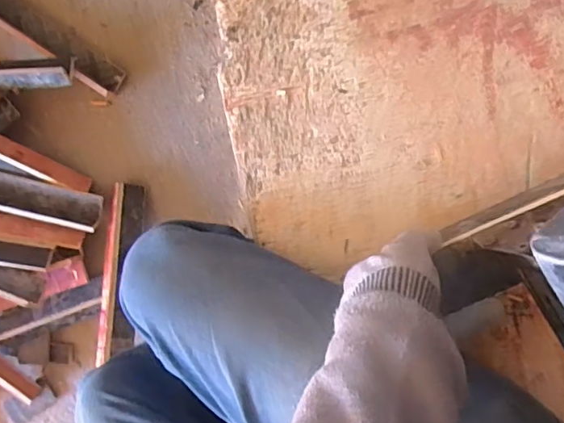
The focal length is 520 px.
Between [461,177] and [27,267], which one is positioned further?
[27,267]

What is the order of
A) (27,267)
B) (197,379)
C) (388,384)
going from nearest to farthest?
1. (388,384)
2. (197,379)
3. (27,267)

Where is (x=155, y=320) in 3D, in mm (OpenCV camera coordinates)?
(-105, 90, 425)

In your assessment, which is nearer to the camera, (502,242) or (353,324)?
(353,324)

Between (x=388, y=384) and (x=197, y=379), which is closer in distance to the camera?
(x=388, y=384)

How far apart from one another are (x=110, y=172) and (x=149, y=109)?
159 millimetres

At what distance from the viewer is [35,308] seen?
1.040 m

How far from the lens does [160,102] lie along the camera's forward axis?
1084 mm

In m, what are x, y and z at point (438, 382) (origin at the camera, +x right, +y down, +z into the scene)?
(0.087, 0.095, 0.297)

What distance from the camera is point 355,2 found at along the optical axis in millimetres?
443

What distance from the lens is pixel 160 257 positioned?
43.0cm

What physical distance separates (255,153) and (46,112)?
777mm

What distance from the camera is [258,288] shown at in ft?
1.347

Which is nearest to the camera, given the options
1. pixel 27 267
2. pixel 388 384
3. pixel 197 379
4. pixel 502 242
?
pixel 388 384

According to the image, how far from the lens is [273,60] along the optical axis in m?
0.451

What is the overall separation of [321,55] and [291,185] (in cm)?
11.4

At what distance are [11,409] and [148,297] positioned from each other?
0.906m

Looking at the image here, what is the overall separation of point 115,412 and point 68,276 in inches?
22.80

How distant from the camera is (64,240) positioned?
1045 mm

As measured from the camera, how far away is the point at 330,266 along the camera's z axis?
46.3 cm

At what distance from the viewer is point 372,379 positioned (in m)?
0.285

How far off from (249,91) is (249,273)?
158 mm

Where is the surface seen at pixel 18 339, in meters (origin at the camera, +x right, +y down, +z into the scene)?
(-0.555, 0.269, 1.064)
